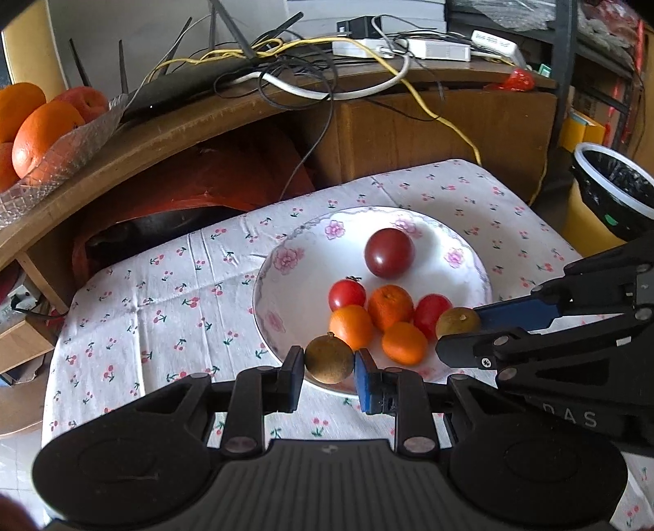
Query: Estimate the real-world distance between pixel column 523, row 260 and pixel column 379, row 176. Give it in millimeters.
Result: Approximately 196mm.
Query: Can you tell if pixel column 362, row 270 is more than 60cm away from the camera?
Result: No.
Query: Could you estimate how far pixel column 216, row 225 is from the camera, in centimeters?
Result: 32.4cm or so.
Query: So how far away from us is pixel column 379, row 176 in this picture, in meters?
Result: That's 0.354m.
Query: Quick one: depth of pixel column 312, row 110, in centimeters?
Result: Roughly 38.5cm from the viewpoint.
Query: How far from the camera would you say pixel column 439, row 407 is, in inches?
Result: It's roughly 3.6in from the lens.
